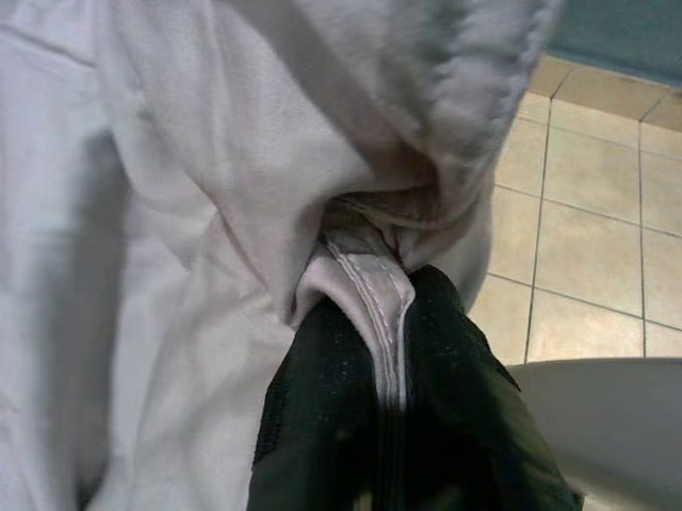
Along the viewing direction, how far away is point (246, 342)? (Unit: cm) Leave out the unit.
11.2

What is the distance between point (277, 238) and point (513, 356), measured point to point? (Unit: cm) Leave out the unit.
77.5

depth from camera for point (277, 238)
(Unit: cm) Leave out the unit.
7.3

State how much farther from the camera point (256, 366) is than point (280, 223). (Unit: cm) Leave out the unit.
3.7

